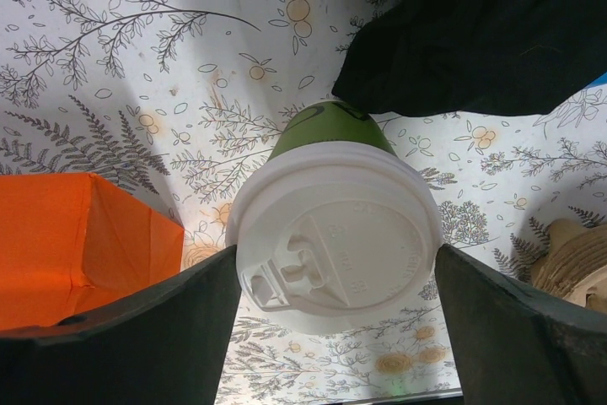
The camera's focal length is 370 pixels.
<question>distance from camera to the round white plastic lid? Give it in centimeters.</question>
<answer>13.5 cm</answer>
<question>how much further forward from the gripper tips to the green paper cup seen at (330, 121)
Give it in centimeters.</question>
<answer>6.9 cm</answer>
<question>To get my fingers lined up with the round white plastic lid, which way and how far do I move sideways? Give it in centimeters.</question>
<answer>0.1 cm left</answer>
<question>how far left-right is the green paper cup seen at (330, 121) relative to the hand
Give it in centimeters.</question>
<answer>0.4 cm left</answer>
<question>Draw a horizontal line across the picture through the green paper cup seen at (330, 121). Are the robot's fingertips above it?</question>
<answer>no</answer>
